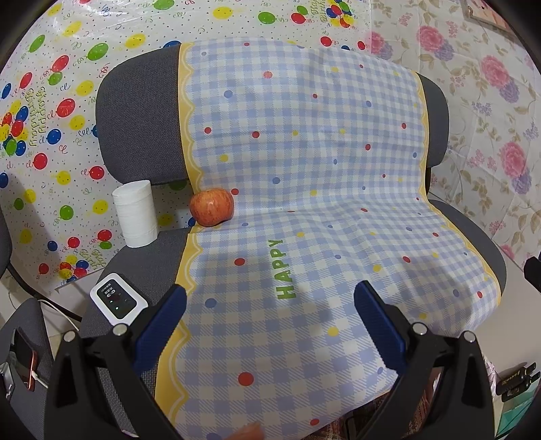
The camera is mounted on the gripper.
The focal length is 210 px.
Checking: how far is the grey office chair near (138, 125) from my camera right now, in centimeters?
Approx. 28.2 cm.
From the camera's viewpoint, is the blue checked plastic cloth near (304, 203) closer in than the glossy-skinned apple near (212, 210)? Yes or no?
No.
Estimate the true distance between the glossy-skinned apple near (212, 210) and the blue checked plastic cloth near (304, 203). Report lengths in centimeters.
Approx. 19.6 cm.
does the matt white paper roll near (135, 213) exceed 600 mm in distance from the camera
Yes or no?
No.
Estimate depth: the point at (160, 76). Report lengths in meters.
Approx. 0.257 m.
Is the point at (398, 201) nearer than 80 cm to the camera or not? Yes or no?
Yes.
